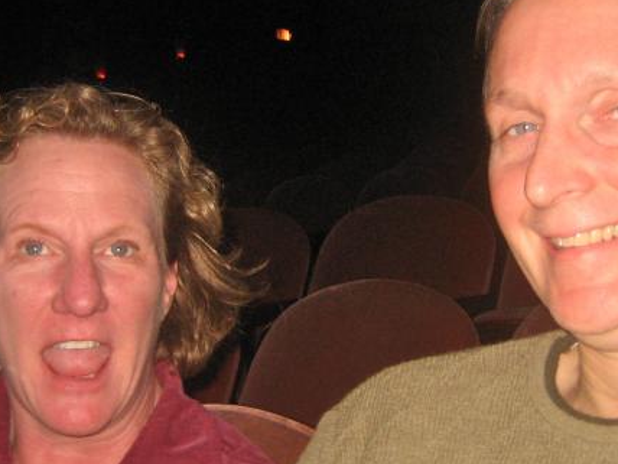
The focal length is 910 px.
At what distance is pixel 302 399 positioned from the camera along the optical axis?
2.44 m

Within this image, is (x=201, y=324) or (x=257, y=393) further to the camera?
(x=257, y=393)

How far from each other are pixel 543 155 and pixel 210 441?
834 mm

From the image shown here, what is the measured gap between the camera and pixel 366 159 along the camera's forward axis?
10959 mm

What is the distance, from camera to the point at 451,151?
1031cm

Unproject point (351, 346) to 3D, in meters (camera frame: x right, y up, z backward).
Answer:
(0.11, -0.30, -2.42)

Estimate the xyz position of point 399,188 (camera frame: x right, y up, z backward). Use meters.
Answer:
(0.70, 0.34, -7.05)

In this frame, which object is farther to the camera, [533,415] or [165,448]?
[165,448]

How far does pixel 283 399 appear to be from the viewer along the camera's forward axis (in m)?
2.44

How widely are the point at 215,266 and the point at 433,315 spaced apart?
73 centimetres

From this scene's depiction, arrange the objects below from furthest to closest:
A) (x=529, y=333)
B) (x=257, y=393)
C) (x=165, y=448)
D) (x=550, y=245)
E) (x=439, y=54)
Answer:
(x=439, y=54)
(x=257, y=393)
(x=529, y=333)
(x=165, y=448)
(x=550, y=245)

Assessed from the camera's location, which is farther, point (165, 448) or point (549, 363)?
point (165, 448)

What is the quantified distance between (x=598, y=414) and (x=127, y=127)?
1.01m

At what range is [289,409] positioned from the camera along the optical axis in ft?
8.02

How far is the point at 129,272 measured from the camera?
5.53 feet

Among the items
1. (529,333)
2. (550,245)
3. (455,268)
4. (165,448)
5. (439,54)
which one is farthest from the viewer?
(439,54)

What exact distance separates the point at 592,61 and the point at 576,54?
2 cm

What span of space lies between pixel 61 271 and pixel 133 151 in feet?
0.88

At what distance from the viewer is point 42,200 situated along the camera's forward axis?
1.66m

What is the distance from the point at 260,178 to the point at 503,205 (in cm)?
1081

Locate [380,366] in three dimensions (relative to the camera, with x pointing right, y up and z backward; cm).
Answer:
(19, -35, -239)

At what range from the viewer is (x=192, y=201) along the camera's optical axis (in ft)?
6.09

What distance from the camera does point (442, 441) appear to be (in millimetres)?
1249
